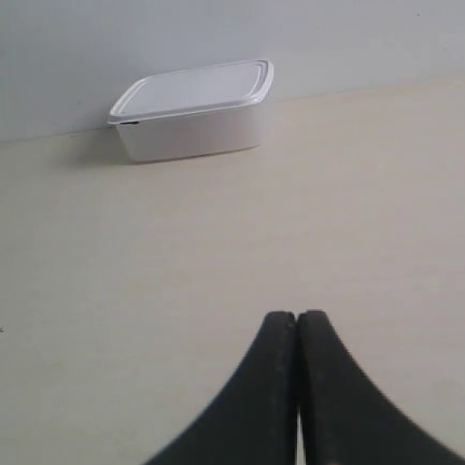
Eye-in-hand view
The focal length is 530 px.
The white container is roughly 174 mm across.
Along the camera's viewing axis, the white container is 579 mm out.
